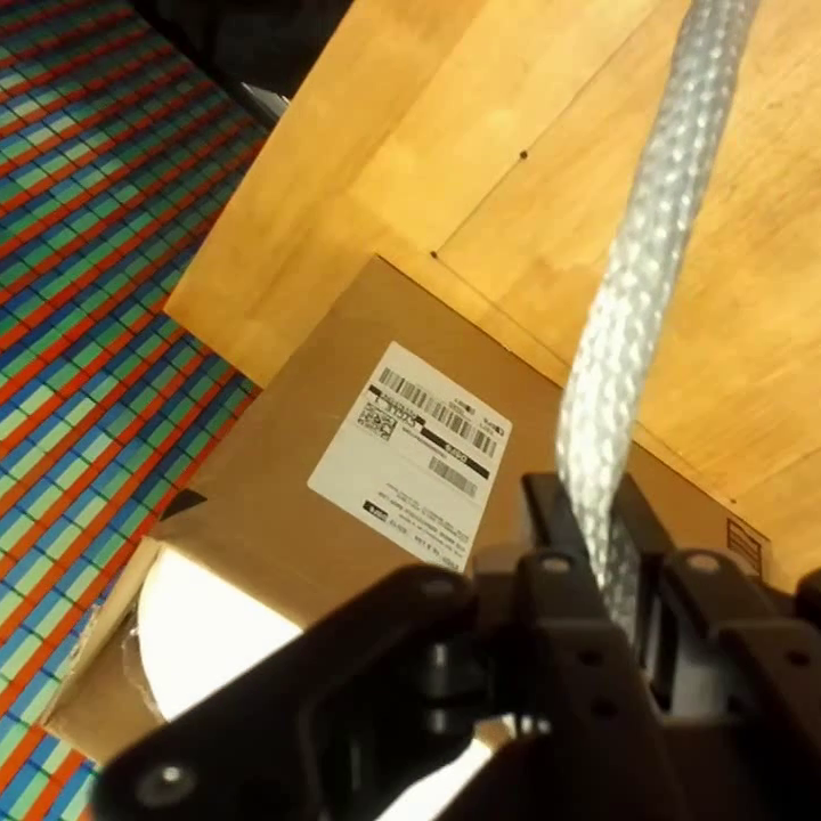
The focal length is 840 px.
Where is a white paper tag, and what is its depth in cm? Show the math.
Location: (404, 474)
Opposite edges: (348, 413), (486, 502)
Size in the image = sqrt((486 - 348)^2 + (502 - 413)^2) = 164 px
Physical size ≈ 10.2 cm
Distance = focal length * physical size / size in the image = 840 * 10.2 / 164 = 52.2 cm
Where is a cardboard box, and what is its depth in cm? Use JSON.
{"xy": [286, 545], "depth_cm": 42.6}
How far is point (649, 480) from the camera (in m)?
0.64
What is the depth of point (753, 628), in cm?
10.4
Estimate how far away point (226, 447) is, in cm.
44.6
